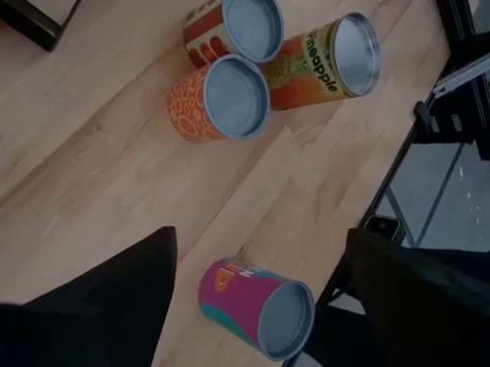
does the can seen at 257,302 fall within 0.3 metres of gripper tips
Answer:
Yep
